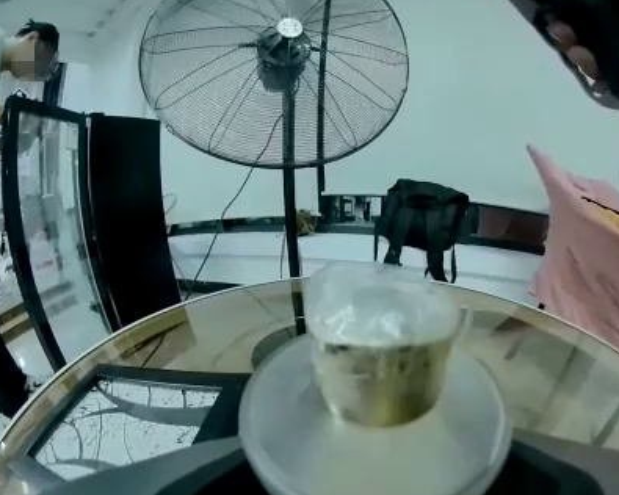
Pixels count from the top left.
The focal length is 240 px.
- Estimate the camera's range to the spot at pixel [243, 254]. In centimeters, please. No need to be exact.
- 165 cm
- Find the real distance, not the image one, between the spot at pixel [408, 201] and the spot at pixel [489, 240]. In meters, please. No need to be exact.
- 0.56 m
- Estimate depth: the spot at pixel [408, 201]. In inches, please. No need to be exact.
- 43 in
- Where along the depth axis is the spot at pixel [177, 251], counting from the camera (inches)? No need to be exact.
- 76 in
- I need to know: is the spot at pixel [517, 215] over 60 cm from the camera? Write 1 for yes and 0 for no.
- 1
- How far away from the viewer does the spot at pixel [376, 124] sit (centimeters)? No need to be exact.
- 72 cm
